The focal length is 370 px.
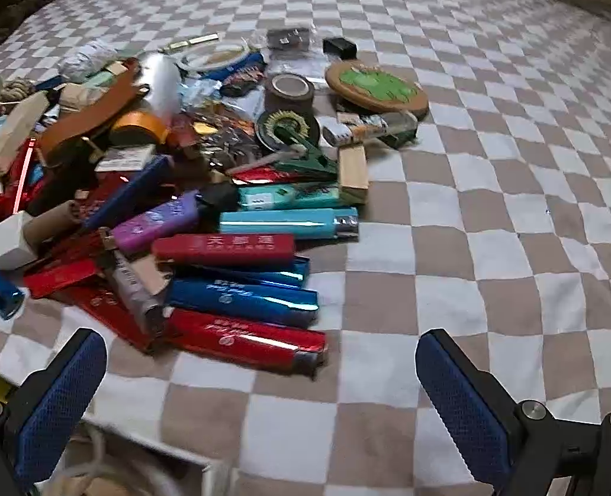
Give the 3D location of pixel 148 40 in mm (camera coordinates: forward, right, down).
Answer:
(438, -225, -306)

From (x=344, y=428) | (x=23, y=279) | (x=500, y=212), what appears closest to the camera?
(x=344, y=428)

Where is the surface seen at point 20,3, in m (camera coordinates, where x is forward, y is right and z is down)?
(0.498, -0.636, -0.559)

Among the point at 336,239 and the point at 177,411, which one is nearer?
the point at 177,411

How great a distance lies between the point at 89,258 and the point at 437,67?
39.3 centimetres

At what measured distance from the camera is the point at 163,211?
0.207 metres

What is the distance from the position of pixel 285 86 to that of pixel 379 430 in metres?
0.255

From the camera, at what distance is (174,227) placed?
8.11 inches

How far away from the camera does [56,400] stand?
0.222 ft

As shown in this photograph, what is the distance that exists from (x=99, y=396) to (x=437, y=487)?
16.3 cm

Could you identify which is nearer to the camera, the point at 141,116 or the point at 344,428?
the point at 344,428

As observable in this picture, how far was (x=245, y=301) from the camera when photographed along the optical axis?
18.4 cm

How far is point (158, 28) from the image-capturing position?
0.464m

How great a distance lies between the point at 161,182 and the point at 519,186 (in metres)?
0.261

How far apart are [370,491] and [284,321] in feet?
0.309

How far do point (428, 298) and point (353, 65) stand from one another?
0.790 ft

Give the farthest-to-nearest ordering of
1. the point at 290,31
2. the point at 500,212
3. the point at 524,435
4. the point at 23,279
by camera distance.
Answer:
the point at 290,31 → the point at 500,212 → the point at 23,279 → the point at 524,435

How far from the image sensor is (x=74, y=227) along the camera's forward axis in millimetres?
191

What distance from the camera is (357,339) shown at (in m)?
0.176

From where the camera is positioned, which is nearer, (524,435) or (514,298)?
(524,435)

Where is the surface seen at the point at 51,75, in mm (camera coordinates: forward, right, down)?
(393, -366, -252)

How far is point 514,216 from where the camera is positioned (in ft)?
0.745

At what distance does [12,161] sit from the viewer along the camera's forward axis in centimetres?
22.4
